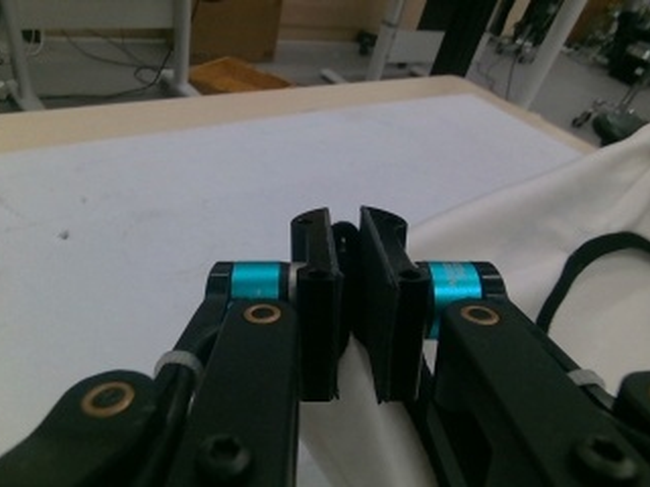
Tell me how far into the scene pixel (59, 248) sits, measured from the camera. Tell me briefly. The distance between the lens and pixel (59, 248) is 0.22 m.
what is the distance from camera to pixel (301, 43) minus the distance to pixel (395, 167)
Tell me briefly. Relative to pixel (395, 167), pixel (301, 43) is further back by 2.24 m.
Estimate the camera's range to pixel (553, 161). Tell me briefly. Looking through the camera, pixel (553, 161) is about 0.47 m away.
